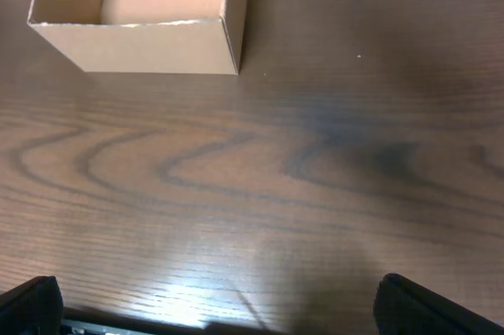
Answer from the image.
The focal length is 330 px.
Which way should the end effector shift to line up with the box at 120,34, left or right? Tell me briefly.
In the photo, the box at 120,34 is found to the left of the gripper.
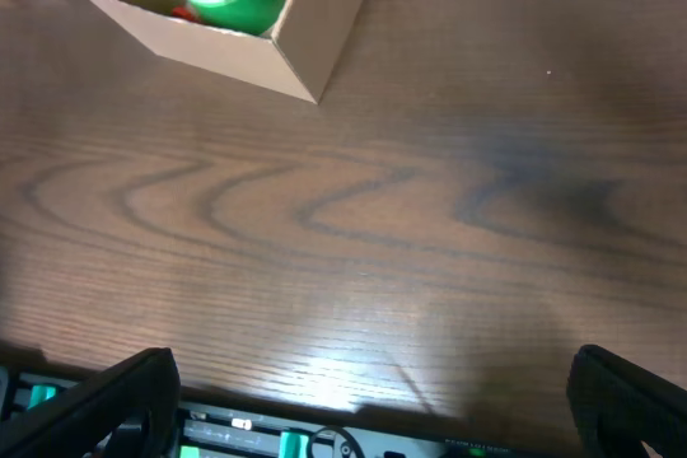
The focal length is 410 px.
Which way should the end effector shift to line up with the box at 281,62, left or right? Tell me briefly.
In the photo, the box at 281,62 is found to the left of the gripper.
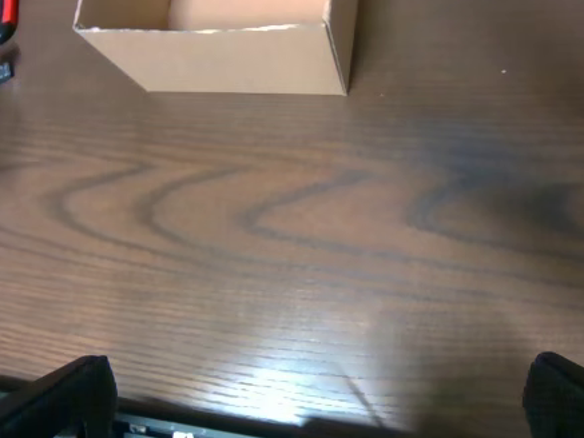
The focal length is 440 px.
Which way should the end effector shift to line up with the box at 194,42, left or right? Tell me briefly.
In the photo, the box at 194,42 is found to the left of the gripper.
